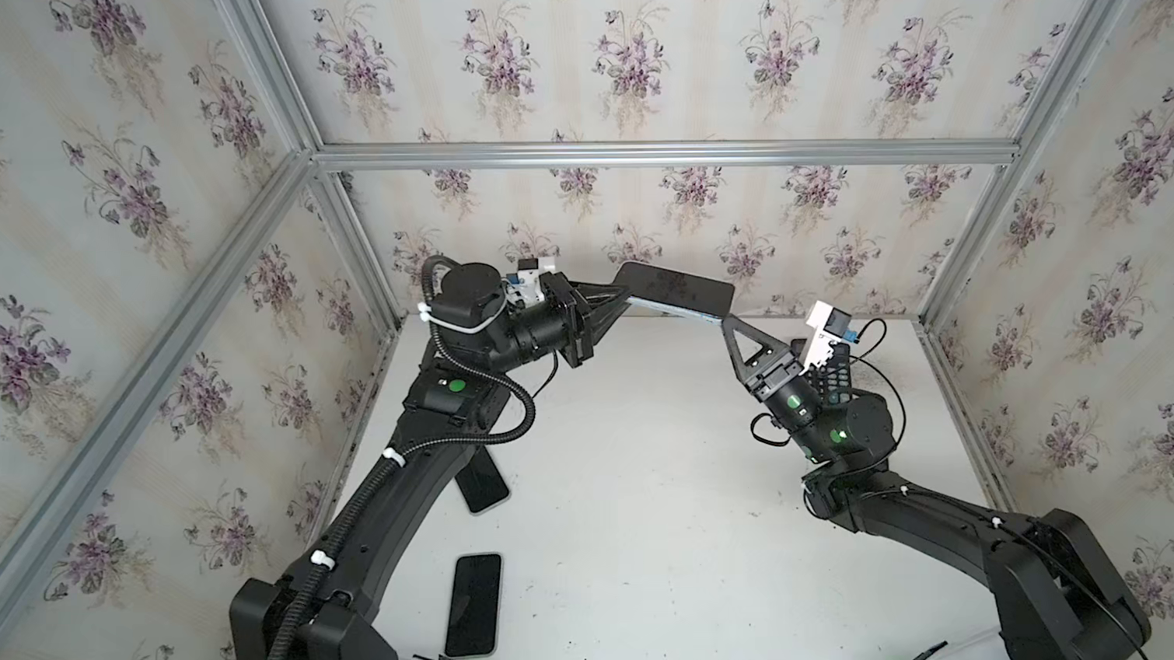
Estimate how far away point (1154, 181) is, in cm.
76.8
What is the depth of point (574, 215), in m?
1.123
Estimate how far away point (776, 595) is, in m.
0.864
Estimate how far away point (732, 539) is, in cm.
92.3
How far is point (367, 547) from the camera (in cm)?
43.6
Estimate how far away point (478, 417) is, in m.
0.547
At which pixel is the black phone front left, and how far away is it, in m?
(473, 616), 0.820 m
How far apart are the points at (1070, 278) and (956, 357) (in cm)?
34.5
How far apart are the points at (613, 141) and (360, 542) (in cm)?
81.6
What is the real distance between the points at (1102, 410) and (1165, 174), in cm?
33.6
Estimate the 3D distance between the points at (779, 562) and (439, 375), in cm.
60.8
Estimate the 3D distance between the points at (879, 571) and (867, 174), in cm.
70.4
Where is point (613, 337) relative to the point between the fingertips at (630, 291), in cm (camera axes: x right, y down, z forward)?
-2.0, 5.6, -1.4
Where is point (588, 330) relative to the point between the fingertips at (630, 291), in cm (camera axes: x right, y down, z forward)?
-4.5, 5.0, -4.9
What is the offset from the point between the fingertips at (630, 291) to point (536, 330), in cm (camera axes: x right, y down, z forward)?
-9.8, 5.2, -7.3
